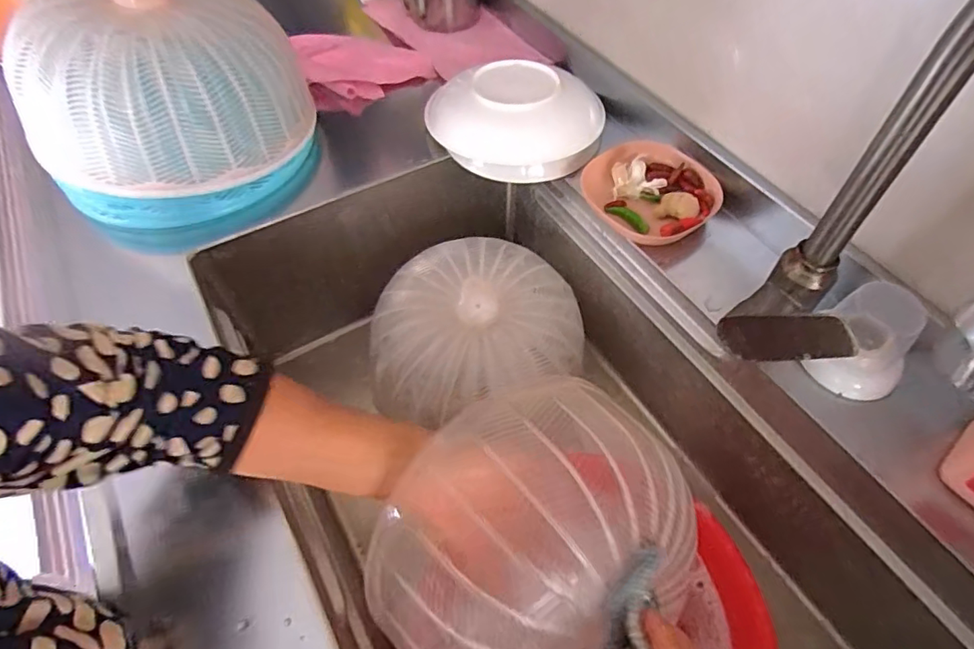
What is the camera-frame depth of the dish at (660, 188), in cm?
54.5
